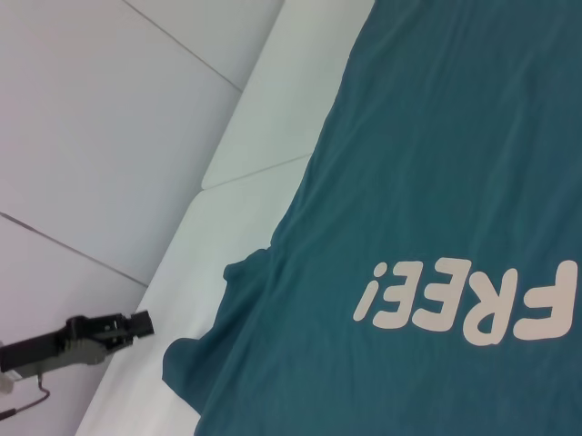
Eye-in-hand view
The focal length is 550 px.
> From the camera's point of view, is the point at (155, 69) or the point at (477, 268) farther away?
the point at (155, 69)
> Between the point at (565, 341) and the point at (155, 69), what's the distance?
0.76 m
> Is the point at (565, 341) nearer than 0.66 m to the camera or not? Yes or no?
yes
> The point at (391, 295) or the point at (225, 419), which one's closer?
the point at (391, 295)
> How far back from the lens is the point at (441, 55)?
0.52 m
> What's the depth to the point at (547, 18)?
0.43 m
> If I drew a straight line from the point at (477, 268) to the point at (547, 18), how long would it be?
0.21 m
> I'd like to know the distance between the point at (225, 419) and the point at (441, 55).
0.38 m
